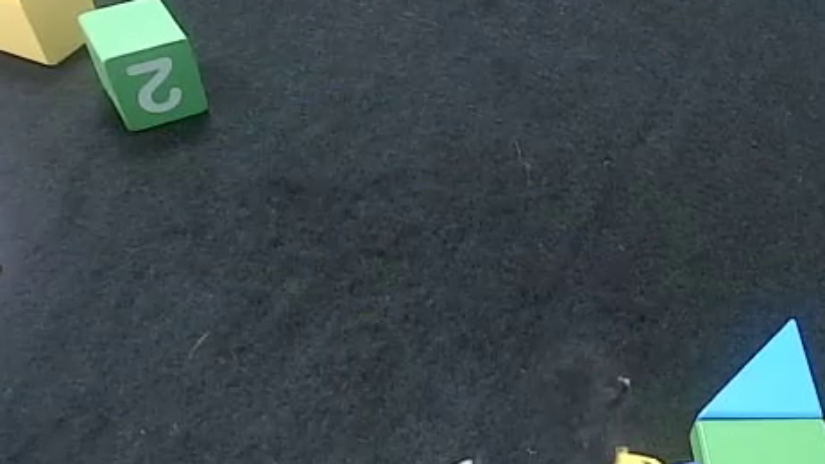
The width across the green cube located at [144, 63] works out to 3 cm.
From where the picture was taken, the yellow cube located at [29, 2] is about 27 cm away.
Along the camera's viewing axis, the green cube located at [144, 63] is 26 cm out.
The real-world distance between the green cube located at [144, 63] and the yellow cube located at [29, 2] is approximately 5 cm.
